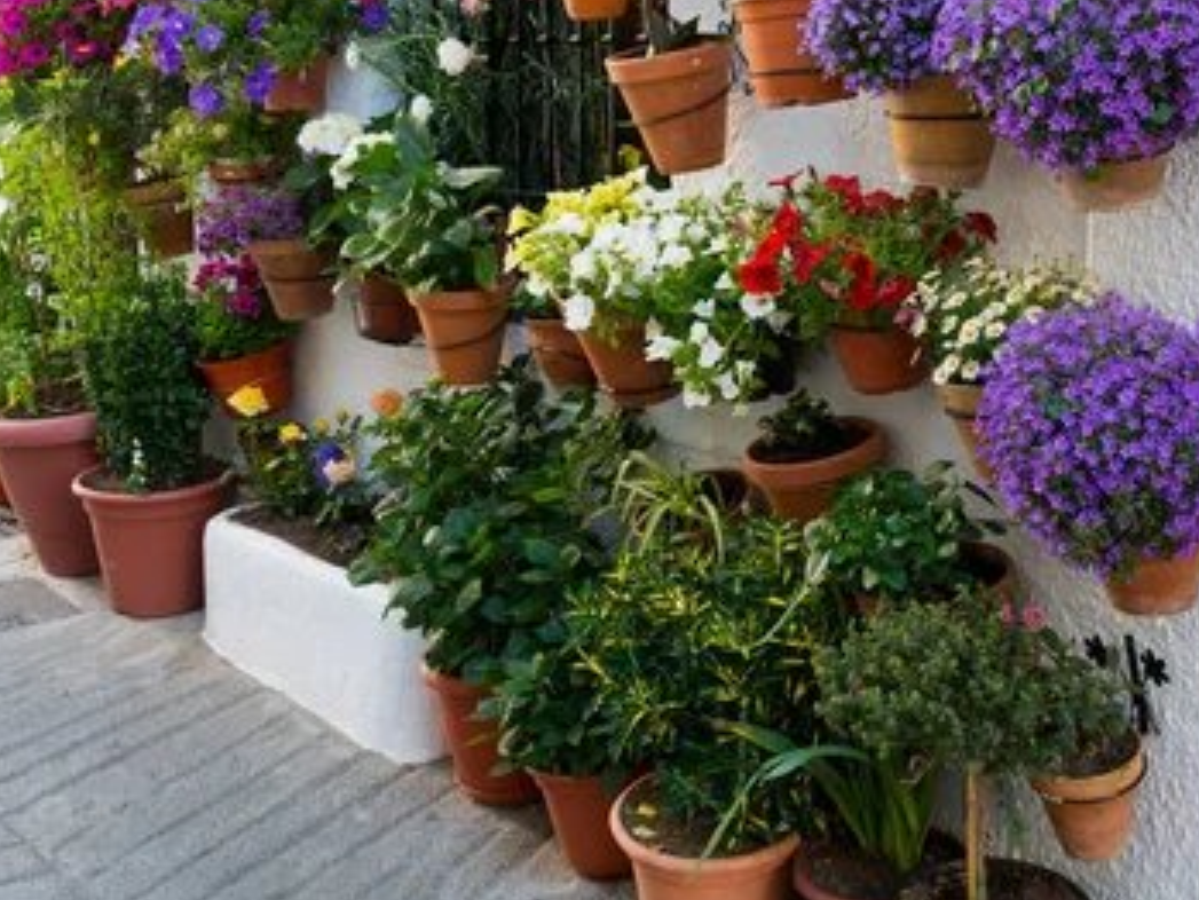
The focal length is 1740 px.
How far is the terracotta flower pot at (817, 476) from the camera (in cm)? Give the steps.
Endpoints: (746, 478), (887, 439)
Real span ≈ 32.2 cm
Span in pixels = √((887 − 746)² + (478 − 439)²) = 146 px
Depth = focal length × real span ÷ span in pixels = 1740 × 32.2 ÷ 146 = 383.8 cm
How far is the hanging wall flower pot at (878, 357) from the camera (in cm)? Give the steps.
Endpoints: (836, 361), (924, 361)
Real span ≈ 18.7 cm
Span in pixels = 924 − 836 = 88 px
Depth = focal length × real span ÷ span in pixels = 1740 × 18.7 ÷ 88 = 369.8 cm
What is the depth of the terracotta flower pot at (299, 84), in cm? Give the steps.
Endpoints: (266, 98), (326, 98)
Real span ≈ 19.0 cm
Span in pixels = 326 − 266 = 60 px
Depth = focal length × real span ÷ span in pixels = 1740 × 19.0 ÷ 60 = 551.0 cm
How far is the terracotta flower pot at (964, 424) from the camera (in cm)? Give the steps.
Endpoints: (967, 383), (978, 478)
Real span ≈ 18.8 cm
Span in pixels = √((978 − 967)² + (478 − 383)²) = 96 px
Depth = focal length × real span ÷ span in pixels = 1740 × 18.8 ÷ 96 = 340.8 cm
